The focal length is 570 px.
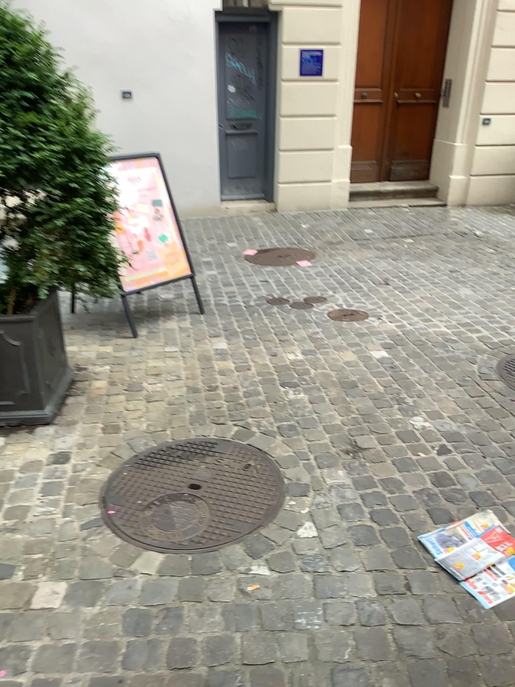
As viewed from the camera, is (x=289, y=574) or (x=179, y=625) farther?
(x=289, y=574)

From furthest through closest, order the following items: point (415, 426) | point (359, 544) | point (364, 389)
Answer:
point (364, 389) > point (415, 426) > point (359, 544)

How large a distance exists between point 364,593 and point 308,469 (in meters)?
0.68

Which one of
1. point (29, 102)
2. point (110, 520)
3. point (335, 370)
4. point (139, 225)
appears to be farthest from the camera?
point (139, 225)

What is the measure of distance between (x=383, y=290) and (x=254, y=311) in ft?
3.75

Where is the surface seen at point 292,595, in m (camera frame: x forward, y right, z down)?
(1.78, 0.11, 0.81)

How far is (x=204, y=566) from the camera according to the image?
1900 millimetres

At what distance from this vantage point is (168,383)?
10.5ft

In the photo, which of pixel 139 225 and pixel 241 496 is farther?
pixel 139 225

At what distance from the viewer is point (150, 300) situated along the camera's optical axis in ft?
14.9

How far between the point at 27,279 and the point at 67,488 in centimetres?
92

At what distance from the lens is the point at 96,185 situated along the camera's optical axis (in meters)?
2.56

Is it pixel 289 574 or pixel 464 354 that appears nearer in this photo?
pixel 289 574

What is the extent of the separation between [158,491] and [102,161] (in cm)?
149

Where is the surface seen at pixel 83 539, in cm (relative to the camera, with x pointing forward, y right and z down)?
(202, -61, 72)

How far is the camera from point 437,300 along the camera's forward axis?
4.42 meters

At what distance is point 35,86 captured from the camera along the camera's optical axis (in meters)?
2.40

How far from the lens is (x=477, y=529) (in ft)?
6.61

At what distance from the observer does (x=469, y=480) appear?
7.55ft

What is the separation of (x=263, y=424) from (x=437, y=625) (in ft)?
4.20

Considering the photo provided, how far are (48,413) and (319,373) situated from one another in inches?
57.7

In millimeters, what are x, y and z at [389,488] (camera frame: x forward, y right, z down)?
(2270, 525, 604)

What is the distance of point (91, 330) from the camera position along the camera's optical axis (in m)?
4.06
